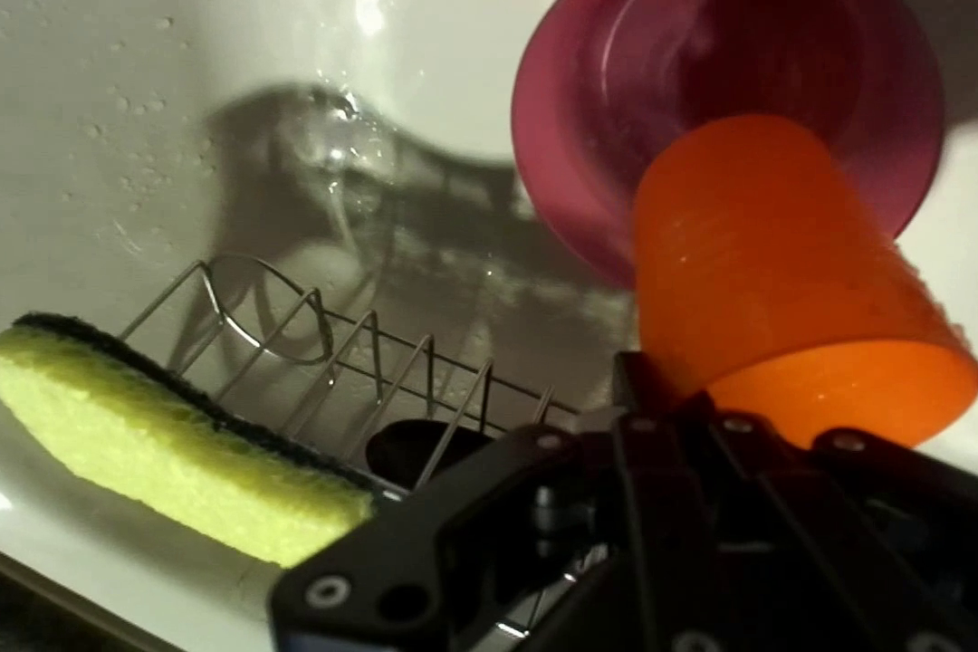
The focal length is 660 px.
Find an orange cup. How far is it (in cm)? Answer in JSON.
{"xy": [793, 322], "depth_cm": 13.4}
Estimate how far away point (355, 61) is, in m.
0.26
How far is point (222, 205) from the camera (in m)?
0.28
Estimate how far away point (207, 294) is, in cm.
28.0
